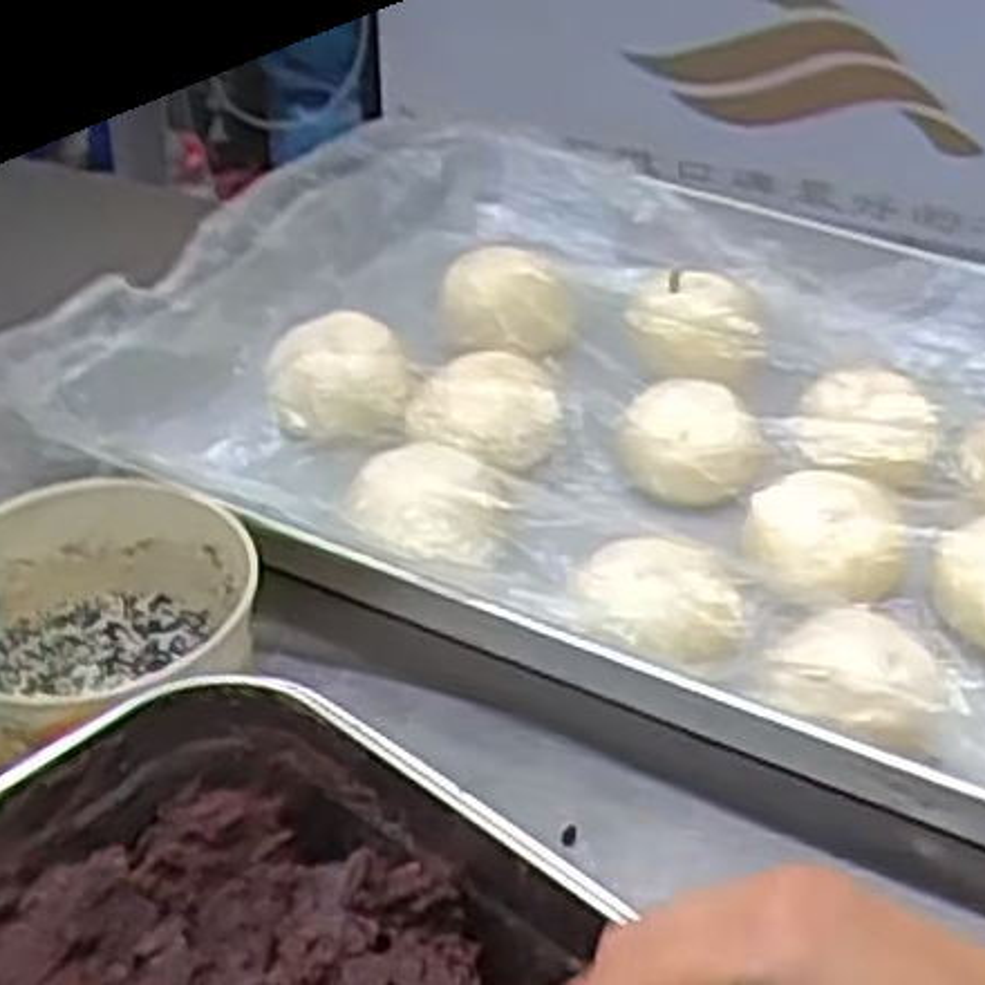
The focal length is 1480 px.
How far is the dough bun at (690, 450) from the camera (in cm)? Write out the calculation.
Opposite edges: (616, 442), (765, 442)
True size ≈ 7.7 cm
Apparent size = 765 − 616 = 149 px
Distance = focal length × true size ÷ apparent size = 1480 × 7.7 ÷ 149 = 76.5 cm
